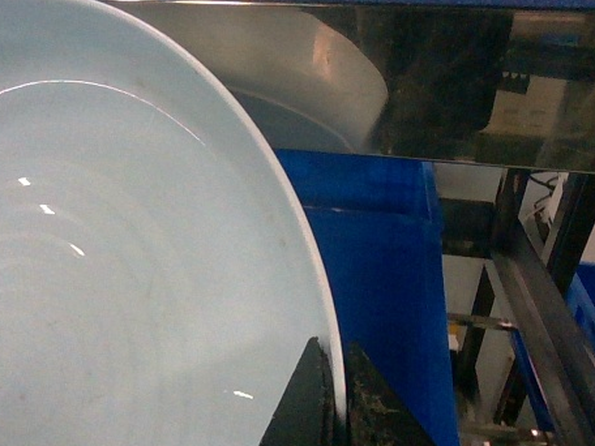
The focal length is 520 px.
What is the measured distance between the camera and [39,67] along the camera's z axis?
4.97 inches

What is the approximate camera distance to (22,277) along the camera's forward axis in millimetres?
129

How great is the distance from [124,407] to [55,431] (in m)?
0.021

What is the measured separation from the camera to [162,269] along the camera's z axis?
117mm

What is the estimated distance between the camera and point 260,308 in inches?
4.00

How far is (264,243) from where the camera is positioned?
10.0 cm

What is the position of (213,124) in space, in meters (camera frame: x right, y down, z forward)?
(-0.016, -0.019, 0.100)

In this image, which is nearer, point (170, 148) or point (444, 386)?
point (170, 148)

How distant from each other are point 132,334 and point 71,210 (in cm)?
3.5

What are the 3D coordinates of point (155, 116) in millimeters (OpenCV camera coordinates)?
(-32, -24, 118)

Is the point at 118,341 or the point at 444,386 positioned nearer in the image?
the point at 118,341

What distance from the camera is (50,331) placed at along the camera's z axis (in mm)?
125

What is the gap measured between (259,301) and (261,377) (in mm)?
15

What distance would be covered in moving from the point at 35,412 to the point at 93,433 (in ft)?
0.061

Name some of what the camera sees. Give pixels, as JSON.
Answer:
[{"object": "blue tray", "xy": [386, 292]}]

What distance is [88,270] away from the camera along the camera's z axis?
123 millimetres

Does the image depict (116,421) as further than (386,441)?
Yes

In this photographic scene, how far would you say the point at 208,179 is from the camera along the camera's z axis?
113mm
